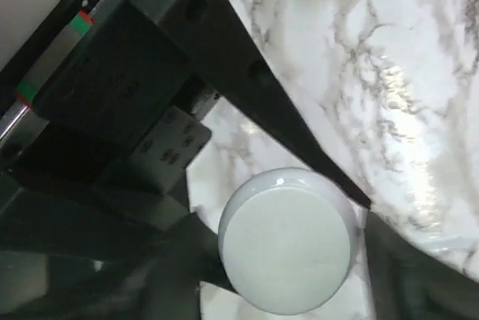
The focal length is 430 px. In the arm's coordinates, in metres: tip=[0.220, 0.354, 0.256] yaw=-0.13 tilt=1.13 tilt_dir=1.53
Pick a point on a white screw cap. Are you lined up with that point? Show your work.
White screw cap: pixel (286, 241)
Where the gripper would land if lowered straight down: (282, 221)
Gap right in the image ≈ 0.006 m
Gap up in the image ≈ -0.008 m
Image right, in the arm's axes = (cos(yaw), sin(yaw)) = (cos(-0.13), sin(-0.13)) = (0.992, -0.130)
Image up, in the arm's axes = (-sin(yaw), cos(yaw)) = (0.130, 0.992)
Move = gap right · image right + gap up · image up = 0.006 · (0.992, -0.130) + (-0.008) · (0.130, 0.992) = (0.005, -0.009) m
Goal = tip + move = (0.220, 0.354) + (0.005, -0.009) = (0.225, 0.345) m
Distance to move = √(0.005² + (-0.009)²) = 0.010 m
Lined up (within 0.02 m)? 0.010 < 0.02, so yes
